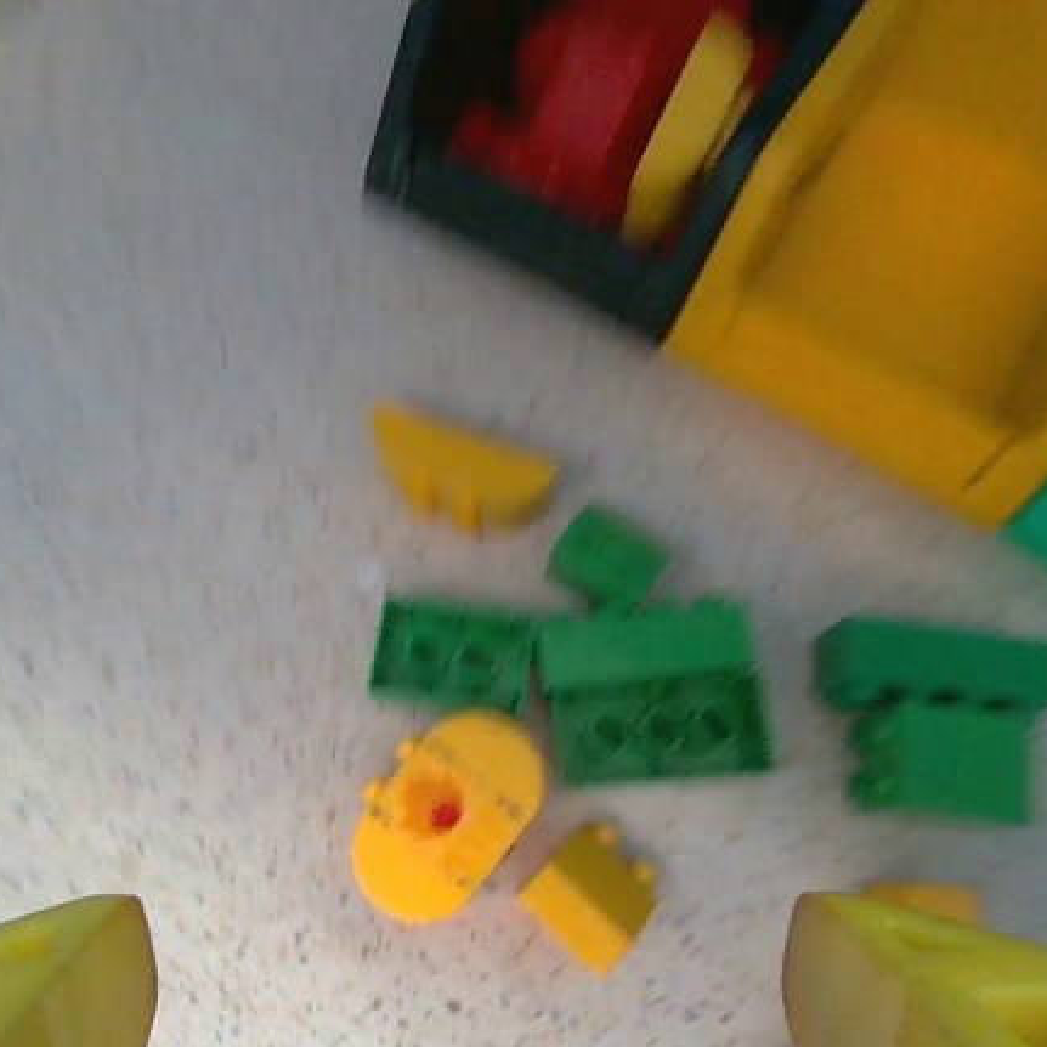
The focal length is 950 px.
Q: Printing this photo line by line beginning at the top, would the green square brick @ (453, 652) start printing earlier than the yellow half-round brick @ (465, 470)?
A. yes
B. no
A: B.
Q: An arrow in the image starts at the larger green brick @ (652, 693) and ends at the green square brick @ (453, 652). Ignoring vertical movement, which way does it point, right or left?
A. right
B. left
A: B.
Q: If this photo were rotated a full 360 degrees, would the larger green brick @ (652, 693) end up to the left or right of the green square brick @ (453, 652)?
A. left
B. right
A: B.
